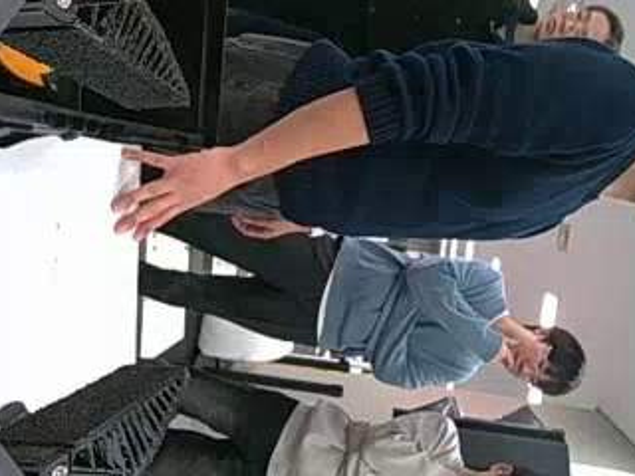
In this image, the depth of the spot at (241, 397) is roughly 4.7 ft.
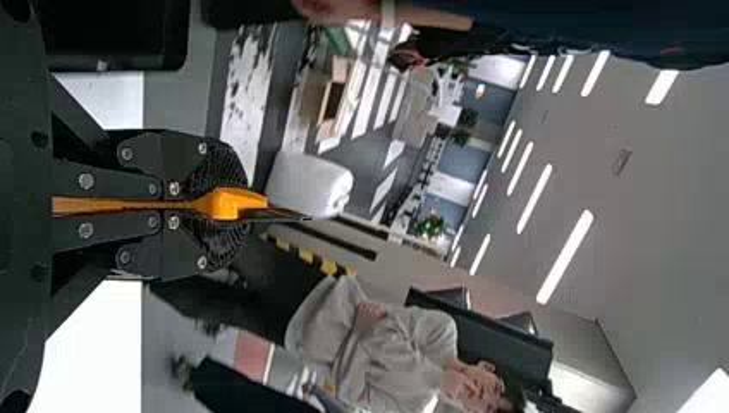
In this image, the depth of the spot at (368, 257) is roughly 8.2 ft.
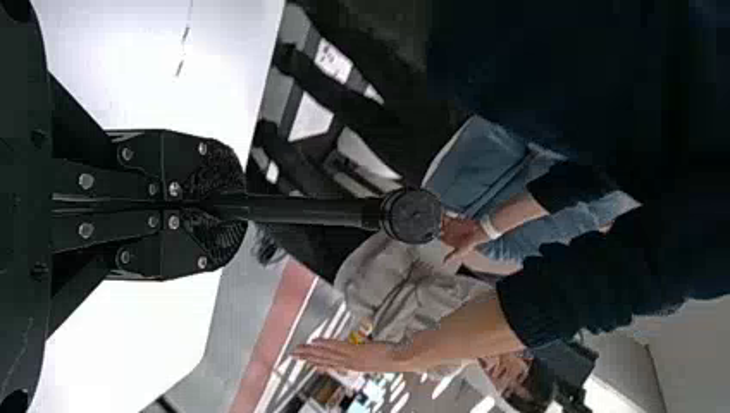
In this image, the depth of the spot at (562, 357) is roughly 5.4 ft.
